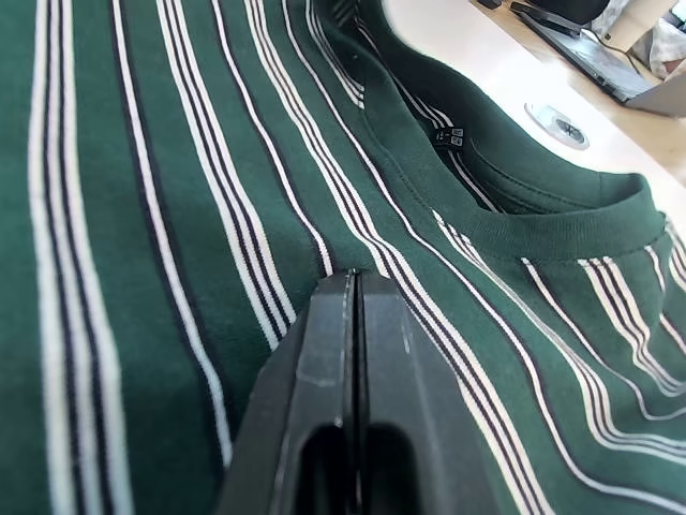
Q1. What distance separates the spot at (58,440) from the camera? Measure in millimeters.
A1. About 63 millimeters

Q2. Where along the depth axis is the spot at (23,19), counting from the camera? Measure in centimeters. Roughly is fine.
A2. About 10 centimeters

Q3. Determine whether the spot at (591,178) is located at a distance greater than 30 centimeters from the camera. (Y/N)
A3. N

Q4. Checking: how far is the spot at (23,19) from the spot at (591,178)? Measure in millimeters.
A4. About 242 millimeters

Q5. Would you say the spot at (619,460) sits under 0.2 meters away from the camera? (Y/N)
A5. Y

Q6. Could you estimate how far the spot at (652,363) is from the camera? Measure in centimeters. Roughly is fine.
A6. About 12 centimeters

